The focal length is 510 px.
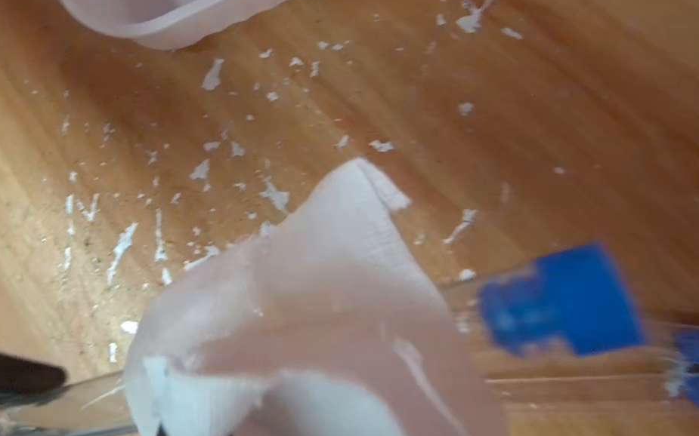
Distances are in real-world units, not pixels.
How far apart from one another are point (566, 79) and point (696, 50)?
5.5cm

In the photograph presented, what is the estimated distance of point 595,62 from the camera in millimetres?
292

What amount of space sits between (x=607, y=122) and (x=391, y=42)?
4.21 inches

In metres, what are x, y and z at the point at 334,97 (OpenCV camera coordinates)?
(-0.010, -0.063, 0.288)

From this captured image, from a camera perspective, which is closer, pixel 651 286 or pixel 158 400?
pixel 158 400

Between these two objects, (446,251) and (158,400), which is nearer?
(158,400)

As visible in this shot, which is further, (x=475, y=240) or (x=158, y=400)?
(x=475, y=240)

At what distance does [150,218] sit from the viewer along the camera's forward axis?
0.28 metres

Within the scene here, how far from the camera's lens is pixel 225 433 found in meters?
0.08

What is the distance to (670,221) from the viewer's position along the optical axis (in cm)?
29.2

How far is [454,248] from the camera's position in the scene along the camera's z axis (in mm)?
288

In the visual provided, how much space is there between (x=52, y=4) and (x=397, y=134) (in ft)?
0.76

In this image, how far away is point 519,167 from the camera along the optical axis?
290mm

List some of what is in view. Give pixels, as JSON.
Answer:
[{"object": "tissue", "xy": [317, 330]}, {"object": "cap", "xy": [559, 303]}]

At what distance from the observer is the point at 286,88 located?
287 mm

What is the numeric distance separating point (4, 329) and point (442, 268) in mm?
257

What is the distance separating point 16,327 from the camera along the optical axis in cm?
28.1

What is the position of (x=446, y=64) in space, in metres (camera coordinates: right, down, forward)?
(0.048, -0.078, 0.290)
